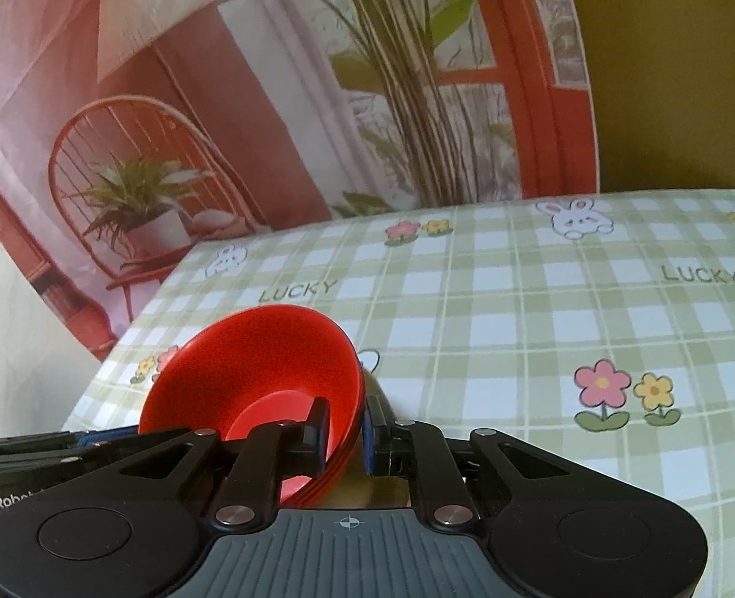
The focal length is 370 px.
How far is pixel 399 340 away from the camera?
297 mm

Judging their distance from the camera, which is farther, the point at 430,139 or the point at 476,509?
the point at 430,139

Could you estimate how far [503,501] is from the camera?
6.1cm

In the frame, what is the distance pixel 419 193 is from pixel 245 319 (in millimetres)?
377

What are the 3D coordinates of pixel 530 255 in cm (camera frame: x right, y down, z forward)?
(15.4, -4.3, 32.7)

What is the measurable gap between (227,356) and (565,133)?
1.405 ft

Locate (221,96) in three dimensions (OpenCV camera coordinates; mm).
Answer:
(-187, -271, 414)

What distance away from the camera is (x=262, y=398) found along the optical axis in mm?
190

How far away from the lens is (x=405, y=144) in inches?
17.53

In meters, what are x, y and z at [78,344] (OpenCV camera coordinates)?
(-0.899, 0.130, 0.899)

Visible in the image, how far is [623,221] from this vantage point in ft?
1.054

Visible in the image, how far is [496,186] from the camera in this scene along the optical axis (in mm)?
454

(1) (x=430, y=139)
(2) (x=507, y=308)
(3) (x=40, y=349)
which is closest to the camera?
(2) (x=507, y=308)

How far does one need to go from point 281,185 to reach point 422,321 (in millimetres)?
336

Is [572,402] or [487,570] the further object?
[572,402]

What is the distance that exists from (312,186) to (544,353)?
399 mm

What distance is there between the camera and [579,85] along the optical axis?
1.059 feet

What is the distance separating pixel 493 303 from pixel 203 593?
0.961 feet

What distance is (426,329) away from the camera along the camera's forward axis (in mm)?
297

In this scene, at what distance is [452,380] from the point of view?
252 millimetres

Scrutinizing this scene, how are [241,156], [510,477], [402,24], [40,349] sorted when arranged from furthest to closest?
[40,349] > [241,156] > [402,24] > [510,477]

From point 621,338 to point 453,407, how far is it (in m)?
0.137

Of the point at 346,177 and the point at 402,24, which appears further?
the point at 346,177
